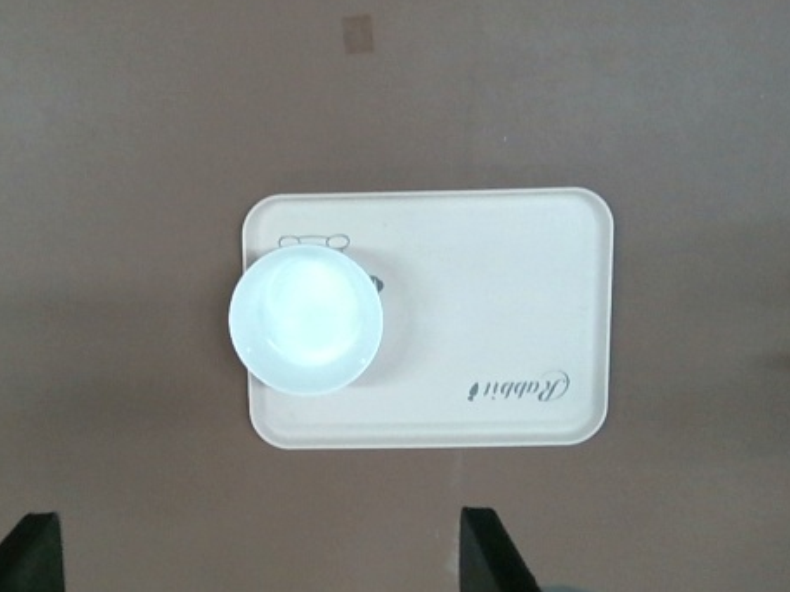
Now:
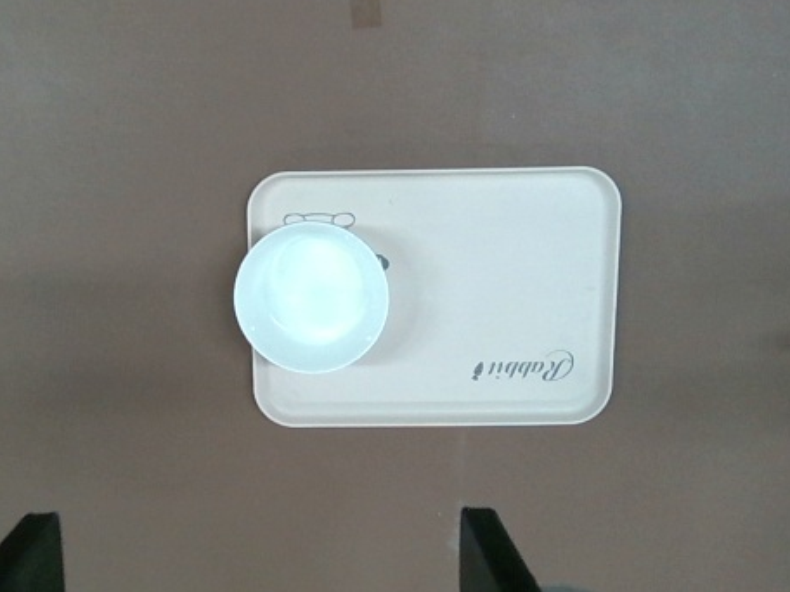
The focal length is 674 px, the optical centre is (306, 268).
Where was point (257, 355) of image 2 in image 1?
[252, 377]
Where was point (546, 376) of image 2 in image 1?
[542, 396]
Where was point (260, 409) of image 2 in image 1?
[256, 430]
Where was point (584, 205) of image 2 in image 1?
[577, 225]
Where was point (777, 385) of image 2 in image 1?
[773, 404]
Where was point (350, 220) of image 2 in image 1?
[345, 242]
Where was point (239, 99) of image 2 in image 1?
[234, 123]
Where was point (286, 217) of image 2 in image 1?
[281, 239]
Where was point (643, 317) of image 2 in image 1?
[638, 337]
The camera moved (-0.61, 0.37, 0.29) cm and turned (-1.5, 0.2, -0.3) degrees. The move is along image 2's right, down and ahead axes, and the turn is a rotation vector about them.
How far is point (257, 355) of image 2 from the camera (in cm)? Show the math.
In image 1: (252, 377)
Lens distortion: small
With the camera's turn undone = (252, 377) rotated by (1.5, -0.2, 0.3) degrees = (249, 359)
Disparity in x = 249 - 257 = -8 px, too small to triangulate
Estimated depth ≈ 58.0 cm
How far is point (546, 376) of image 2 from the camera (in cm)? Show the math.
In image 1: (542, 396)
Lens distortion: small
With the camera's turn undone = (542, 396) rotated by (1.5, -0.2, 0.3) degrees = (538, 379)
Disparity in x = 538 - 546 = -8 px, too small to triangulate
Estimated depth ≈ 57.4 cm
